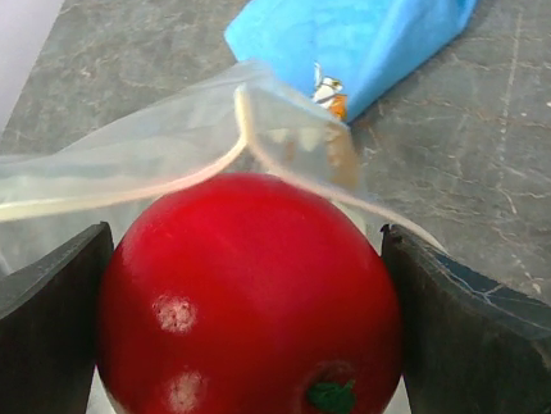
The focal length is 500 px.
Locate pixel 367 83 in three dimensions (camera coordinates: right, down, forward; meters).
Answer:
(0.053, -0.071, 0.287)

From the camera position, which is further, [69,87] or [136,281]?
[69,87]

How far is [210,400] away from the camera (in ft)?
0.32

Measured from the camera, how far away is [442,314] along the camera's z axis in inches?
4.18

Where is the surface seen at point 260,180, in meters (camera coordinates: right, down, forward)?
(-0.004, -0.007, 0.121)

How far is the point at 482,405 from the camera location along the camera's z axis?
8.9 cm

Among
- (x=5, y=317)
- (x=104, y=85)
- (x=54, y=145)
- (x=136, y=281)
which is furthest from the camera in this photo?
(x=54, y=145)

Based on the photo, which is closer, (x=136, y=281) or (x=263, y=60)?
(x=136, y=281)

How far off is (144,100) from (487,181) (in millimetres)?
312

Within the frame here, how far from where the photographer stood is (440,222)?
10.78 inches

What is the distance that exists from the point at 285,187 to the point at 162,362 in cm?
4.8

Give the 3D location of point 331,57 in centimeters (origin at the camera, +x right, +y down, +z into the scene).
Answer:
(3.8, -10.1, 33.3)

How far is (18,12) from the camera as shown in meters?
0.64

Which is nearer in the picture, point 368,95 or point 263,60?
point 368,95

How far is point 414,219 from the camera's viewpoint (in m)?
0.28

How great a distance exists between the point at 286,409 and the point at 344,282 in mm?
27

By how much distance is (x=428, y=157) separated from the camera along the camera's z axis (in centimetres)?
28.4

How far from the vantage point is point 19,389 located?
0.09 m

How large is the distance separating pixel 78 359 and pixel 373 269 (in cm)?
7.2

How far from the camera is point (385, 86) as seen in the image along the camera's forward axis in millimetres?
294

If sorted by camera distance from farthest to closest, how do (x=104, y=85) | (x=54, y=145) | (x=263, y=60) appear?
(x=54, y=145) > (x=104, y=85) > (x=263, y=60)
